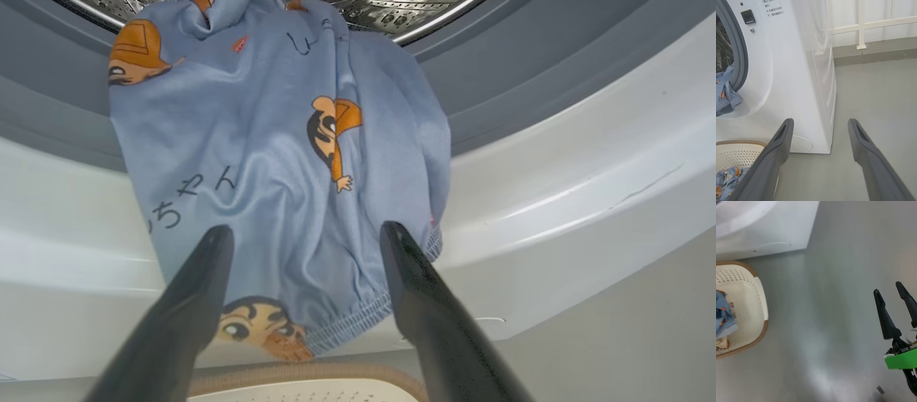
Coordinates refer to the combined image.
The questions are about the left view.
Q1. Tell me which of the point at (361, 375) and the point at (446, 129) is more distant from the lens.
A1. point at (361, 375)

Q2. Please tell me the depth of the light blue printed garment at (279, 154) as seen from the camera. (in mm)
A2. 117

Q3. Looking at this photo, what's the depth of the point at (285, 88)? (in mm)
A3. 130

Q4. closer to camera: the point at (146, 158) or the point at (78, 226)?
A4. point at (146, 158)

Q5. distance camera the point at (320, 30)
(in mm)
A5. 151

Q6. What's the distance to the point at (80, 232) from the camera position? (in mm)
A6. 155

